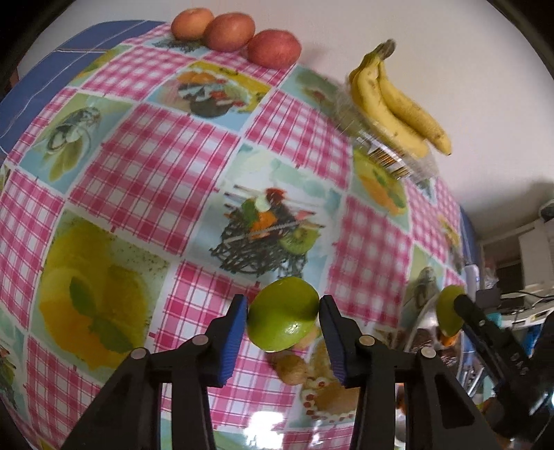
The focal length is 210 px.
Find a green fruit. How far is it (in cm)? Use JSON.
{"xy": [283, 311], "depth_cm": 10.9}
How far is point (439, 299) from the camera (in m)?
0.16
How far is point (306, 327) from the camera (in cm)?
11.5
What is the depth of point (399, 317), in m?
0.22
